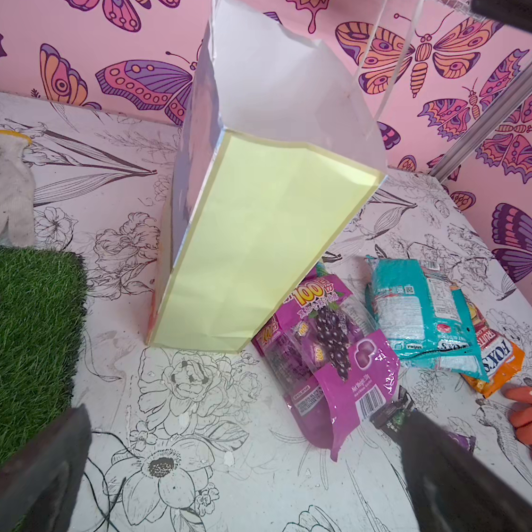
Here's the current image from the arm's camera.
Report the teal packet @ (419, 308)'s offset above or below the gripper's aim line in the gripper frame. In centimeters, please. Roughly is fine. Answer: 19 cm down
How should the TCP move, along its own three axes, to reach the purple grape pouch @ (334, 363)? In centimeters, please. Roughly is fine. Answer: 10 cm to the right; 17 cm down; 19 cm forward
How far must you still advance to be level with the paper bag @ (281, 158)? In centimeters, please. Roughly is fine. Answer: 12 cm
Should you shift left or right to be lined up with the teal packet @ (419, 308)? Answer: right
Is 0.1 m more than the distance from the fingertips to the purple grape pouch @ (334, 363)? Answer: no
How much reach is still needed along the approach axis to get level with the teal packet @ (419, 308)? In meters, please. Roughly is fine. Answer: 0.31 m
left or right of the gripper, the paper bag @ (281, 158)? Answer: right
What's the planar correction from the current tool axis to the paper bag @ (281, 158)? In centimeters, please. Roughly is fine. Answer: 2 cm to the right; 5 cm up
